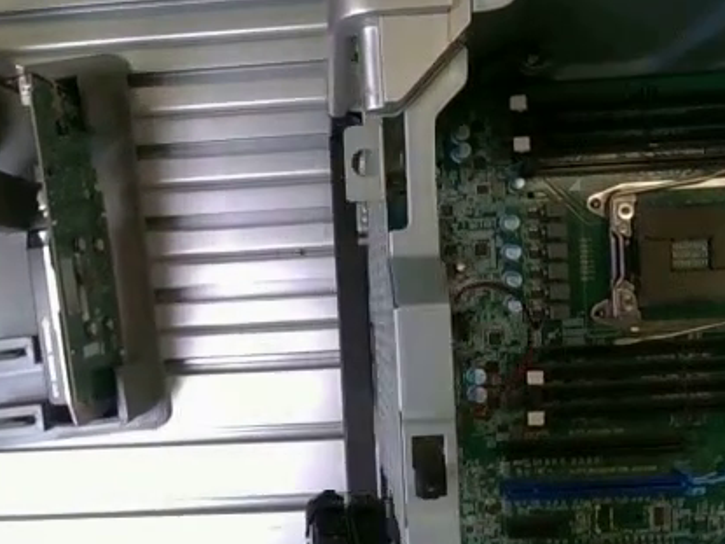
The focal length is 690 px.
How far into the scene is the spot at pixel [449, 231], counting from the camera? Approximately 36.5 centimetres.
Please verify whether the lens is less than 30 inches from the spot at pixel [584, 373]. Yes.
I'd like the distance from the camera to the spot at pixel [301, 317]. Approximately 37.3 centimetres.
